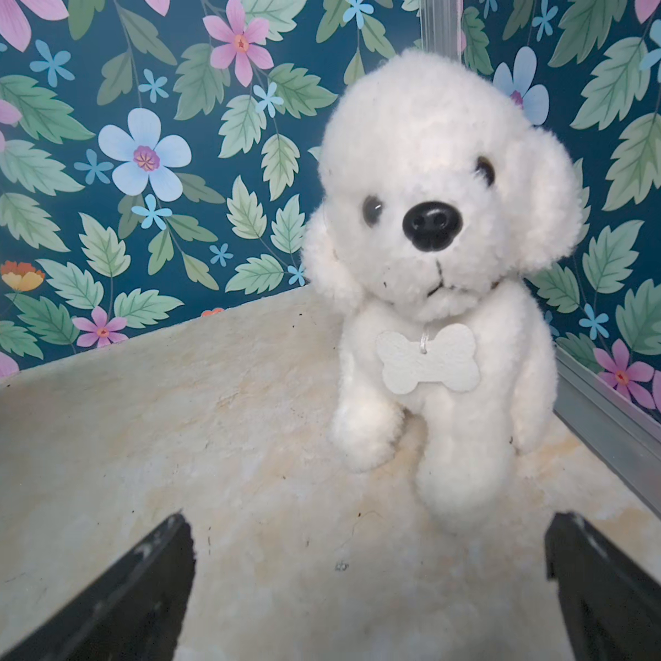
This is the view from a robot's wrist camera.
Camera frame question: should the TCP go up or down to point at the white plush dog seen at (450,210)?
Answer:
Head up to aim at the white plush dog.
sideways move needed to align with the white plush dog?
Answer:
It comes to 3.5 centimeters right.
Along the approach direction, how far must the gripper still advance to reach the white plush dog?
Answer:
Roughly 8.7 centimeters ahead of the tips.
